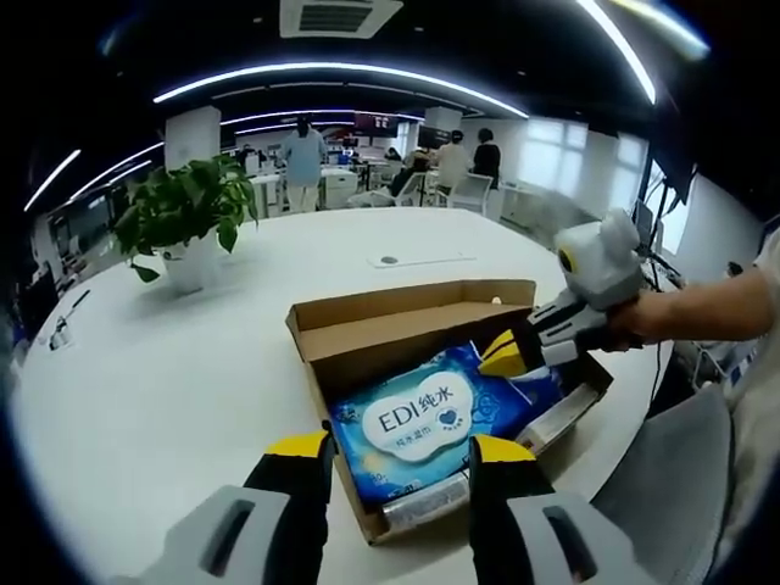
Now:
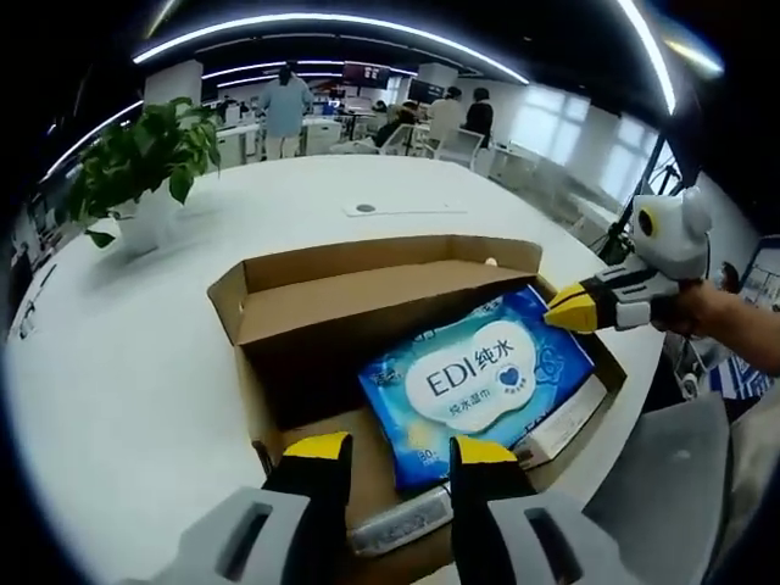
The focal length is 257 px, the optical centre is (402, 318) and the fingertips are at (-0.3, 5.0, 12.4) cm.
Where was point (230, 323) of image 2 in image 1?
[300, 347]
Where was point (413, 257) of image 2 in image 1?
[434, 300]
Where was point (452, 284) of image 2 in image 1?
[462, 319]
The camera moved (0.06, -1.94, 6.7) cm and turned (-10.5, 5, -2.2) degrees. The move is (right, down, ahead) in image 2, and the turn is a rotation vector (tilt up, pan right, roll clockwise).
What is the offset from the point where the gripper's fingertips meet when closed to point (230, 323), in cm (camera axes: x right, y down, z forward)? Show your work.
Match in image 1: (300, 347)
Lens distortion: too large to triangulate
Estimated depth ~ 14.0 cm
Right of the camera ~ -11.1 cm
Down from the camera ~ 0.3 cm
From the fingertips = (right, down, depth) - fingertips = (-11.1, 0.3, 14.0) - (-0.3, 5.0, 12.4) = (-10.8, -4.7, 1.6) cm
Would closing now pinch that exact spot? no
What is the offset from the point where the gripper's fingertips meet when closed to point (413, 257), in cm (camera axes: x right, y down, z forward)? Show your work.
Match in image 1: (434, 300)
Lens distortion: small
Corrected for the turn = (434, 300) rotated by (10.5, -5, 2.2) degrees = (414, 253)
Shift in y = 253 - 257 = -4 px, too small to triangulate
Estimated depth ~ 34.9 cm
Right of the camera ~ 1.6 cm
Down from the camera ~ -8.4 cm
From the fingertips = (right, down, depth) - fingertips = (1.6, -8.4, 34.9) - (-0.3, 5.0, 12.4) = (1.9, -13.4, 22.5) cm
Would closing now pinch that exact spot? no
